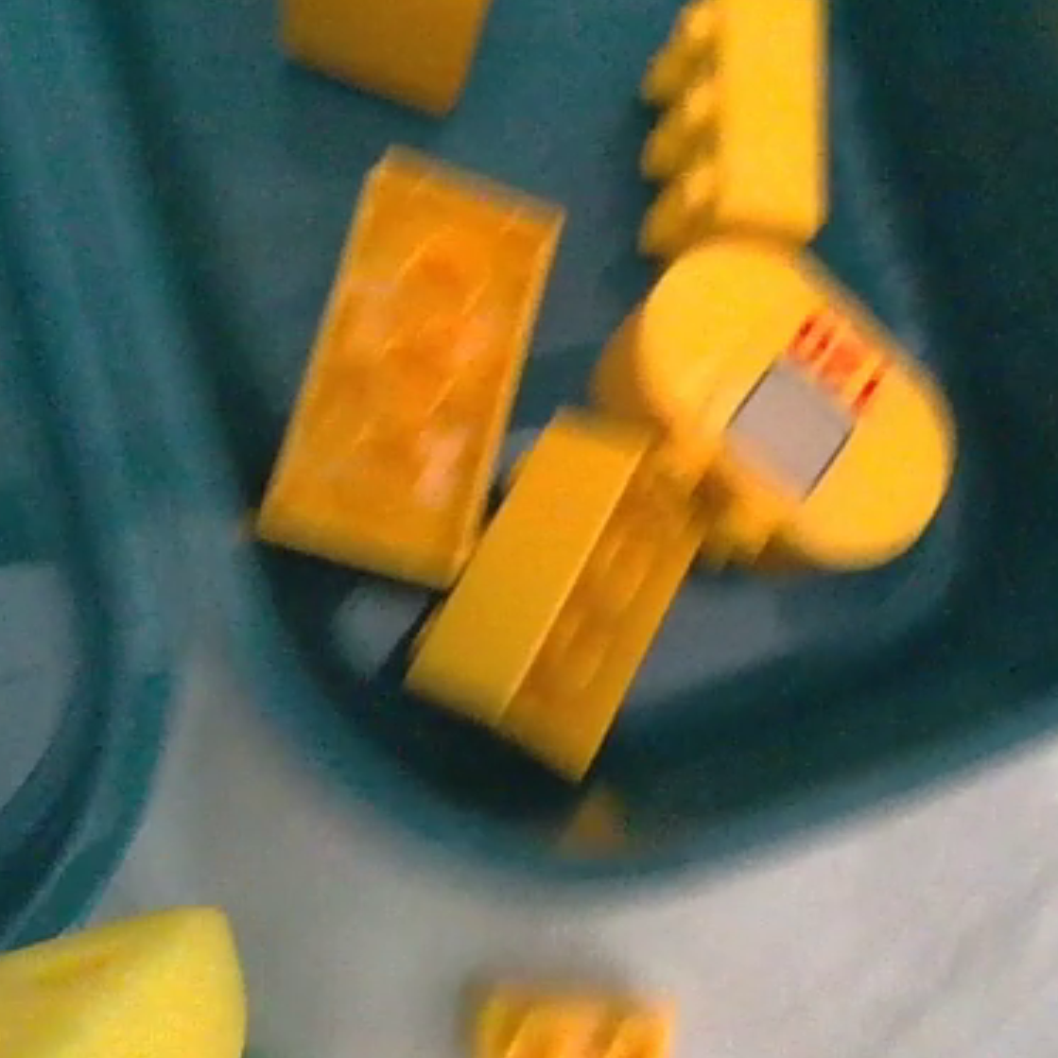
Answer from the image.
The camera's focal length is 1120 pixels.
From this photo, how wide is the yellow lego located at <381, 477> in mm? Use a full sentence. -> The estimated width of the yellow lego located at <381, 477> is 32 mm.
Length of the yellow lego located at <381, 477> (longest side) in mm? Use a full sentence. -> Based on the photo, the length of the yellow lego located at <381, 477> is estimated at 68 mm.
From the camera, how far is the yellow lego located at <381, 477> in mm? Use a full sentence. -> The yellow lego located at <381, 477> appears at a camera distance of 176 mm.
